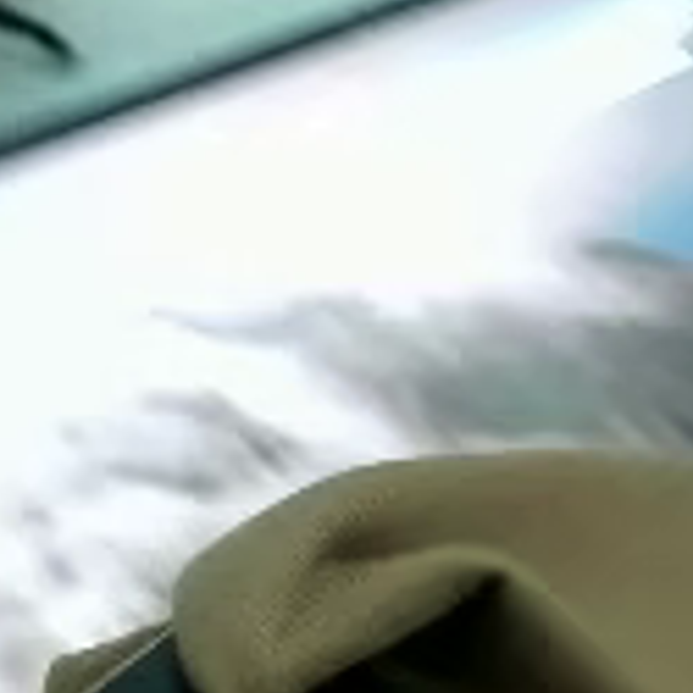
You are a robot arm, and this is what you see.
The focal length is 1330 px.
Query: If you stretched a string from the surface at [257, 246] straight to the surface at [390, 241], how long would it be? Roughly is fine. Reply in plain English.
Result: It's about 10 cm.
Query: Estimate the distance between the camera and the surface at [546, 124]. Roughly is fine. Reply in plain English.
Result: Maybe 118 cm.
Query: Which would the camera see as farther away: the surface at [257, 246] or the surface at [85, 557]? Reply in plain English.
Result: The surface at [257, 246], it's more distant.
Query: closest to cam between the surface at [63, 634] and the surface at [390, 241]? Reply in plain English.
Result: Closer: the surface at [63, 634]
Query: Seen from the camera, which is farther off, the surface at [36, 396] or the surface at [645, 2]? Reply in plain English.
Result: Probably the surface at [645, 2].
